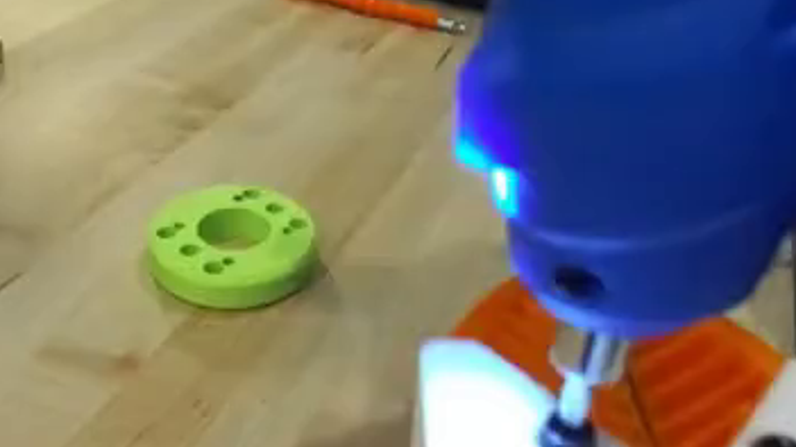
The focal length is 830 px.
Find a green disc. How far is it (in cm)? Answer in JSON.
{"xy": [234, 234], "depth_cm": 45.0}
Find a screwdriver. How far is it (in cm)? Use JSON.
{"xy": [388, 10], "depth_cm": 73.4}
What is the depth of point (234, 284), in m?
0.400
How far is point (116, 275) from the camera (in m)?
0.423
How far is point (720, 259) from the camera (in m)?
0.121
